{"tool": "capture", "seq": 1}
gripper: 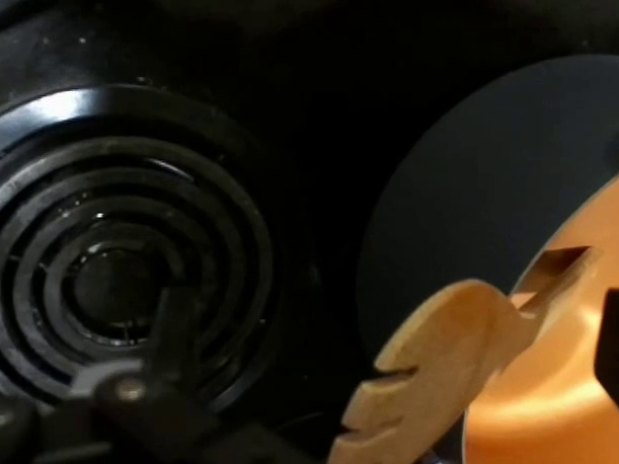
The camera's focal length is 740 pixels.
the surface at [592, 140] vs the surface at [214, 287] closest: The surface at [592, 140]
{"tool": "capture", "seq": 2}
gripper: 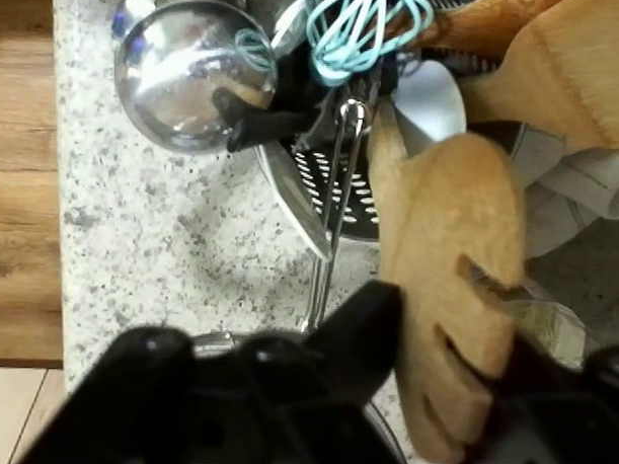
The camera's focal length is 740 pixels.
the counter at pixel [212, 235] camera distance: 0.515 meters
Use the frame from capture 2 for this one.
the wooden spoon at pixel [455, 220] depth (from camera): 0.139 meters
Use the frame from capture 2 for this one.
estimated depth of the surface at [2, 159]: 1.350 meters
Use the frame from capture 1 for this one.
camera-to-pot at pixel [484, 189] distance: 0.287 meters
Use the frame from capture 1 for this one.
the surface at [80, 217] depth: 0.317 meters
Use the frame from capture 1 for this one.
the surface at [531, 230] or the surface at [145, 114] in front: The surface at [531, 230]
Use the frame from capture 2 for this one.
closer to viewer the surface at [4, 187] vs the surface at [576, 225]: The surface at [576, 225]
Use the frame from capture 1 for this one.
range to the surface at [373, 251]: 0.346 meters
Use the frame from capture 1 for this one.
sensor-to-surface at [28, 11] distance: 0.288 meters
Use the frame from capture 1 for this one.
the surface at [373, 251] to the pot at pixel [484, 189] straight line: 0.074 meters
